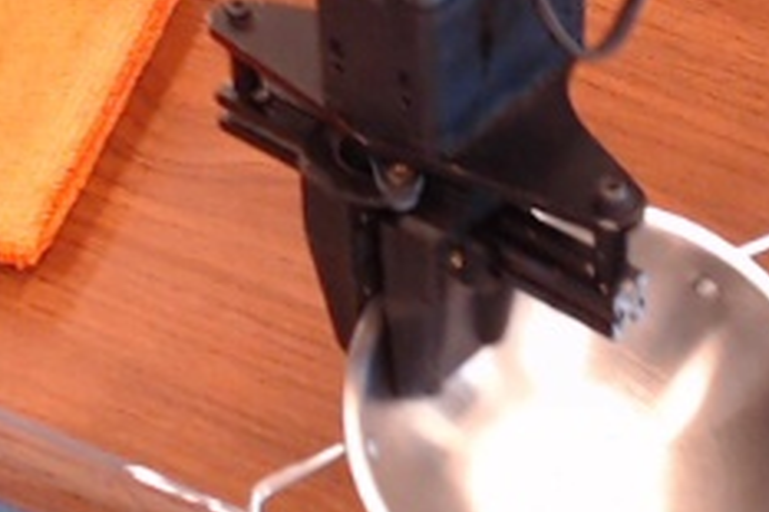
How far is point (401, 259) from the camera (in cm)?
37.8
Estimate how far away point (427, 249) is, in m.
0.371
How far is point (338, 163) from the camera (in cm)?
38.3
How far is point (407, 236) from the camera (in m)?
0.373
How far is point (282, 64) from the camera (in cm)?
38.3
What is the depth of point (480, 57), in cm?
36.1
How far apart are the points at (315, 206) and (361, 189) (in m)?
0.010
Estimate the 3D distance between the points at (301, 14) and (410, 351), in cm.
7.0
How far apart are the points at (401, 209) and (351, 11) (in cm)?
4.9
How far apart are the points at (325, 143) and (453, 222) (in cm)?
3.4
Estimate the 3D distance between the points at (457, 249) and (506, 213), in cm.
1.3
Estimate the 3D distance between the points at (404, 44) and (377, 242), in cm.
6.4
